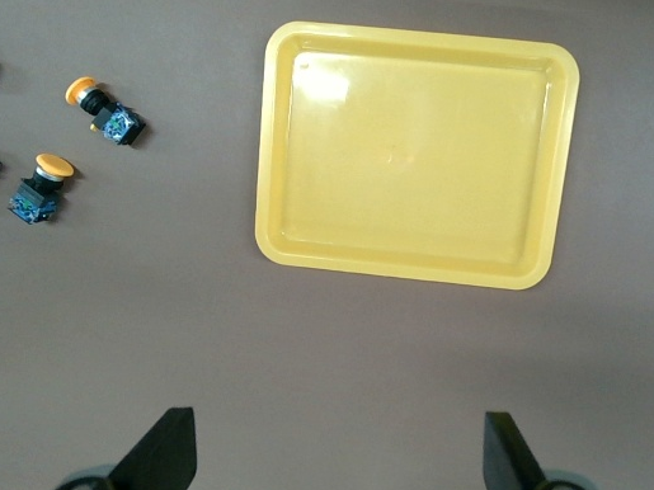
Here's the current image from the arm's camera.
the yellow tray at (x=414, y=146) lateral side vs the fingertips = Right.
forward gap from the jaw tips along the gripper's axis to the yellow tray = 41.3 centimeters.
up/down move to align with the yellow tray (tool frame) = Up by 12.3 centimeters.
